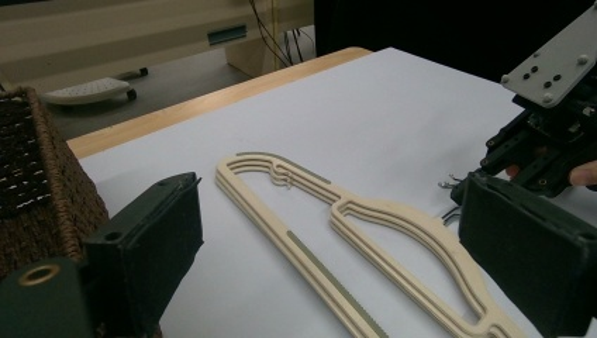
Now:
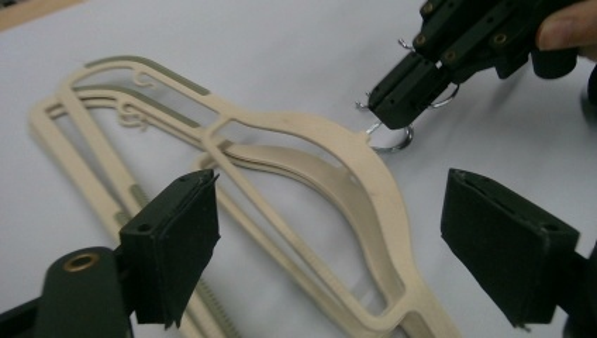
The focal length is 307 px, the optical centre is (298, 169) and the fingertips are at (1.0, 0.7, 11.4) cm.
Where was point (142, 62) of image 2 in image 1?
[278, 158]
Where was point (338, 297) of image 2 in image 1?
[444, 311]
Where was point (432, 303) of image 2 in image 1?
[507, 319]
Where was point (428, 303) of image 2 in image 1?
[504, 319]
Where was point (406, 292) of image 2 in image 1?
[488, 311]
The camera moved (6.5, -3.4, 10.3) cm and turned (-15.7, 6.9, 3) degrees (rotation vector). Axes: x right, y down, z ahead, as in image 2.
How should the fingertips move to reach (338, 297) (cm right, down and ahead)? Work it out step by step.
In image 1: (444, 311)
Lens distortion: small
Without the rotation = (444, 311) rotated by (15.7, -6.9, -3) degrees = (396, 208)
Parallax in y = 208 - 297 = -89 px
Pixels from centre = 208 - 169 = 39 px
Depth = (focal length * move down - pixels from centre * move ahead) / parallax = (307 * (-3.4) - 39 * 10.3) / (-89) = (-1043.8 - 401.7) / (-89) = -1445.5 / (-89) = 16.2 cm
Right of the camera = (x - centre x) * depth / focal length = (338 - 298) * 16.2 / 307 = 2.1 cm
Down from the camera = (y - centre y) * depth / focal length = (297 - 169) * 16.2 / 307 = 6.8 cm
From the fingertips = (right, down, depth) - fingertips = (2.1, 6.8, 16.2) - (1.0, 0.7, 11.4) = (1.1, 6.1, 4.8) cm
Between the fingers? no
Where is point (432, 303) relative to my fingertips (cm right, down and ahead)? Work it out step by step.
In image 1: (507, 319)
Lens distortion: small
Without the rotation = (507, 319) rotated by (15.7, -6.9, -3) degrees = (447, 210)
Parallax in y = 210 - 303 = -93 px
Pixels from centre = 210 - 169 = 41 px
Depth = (focal length * move down - pixels from centre * move ahead) / parallax = (307 * (-3.4) - 41 * 10.3) / (-93) = (-1043.8 - 422.3) / (-93) = -1466.1 / (-93) = 15.8 cm
Right of the camera = (x - centre x) * depth / focal length = (432 - 298) * 15.8 / 307 = 6.9 cm
Down from the camera = (y - centre y) * depth / focal length = (303 - 169) * 15.8 / 307 = 6.9 cm
From the fingertips = (right, down, depth) - fingertips = (6.9, 6.9, 15.8) - (1.0, 0.7, 11.4) = (5.9, 6.2, 4.4) cm
Between the fingers? no
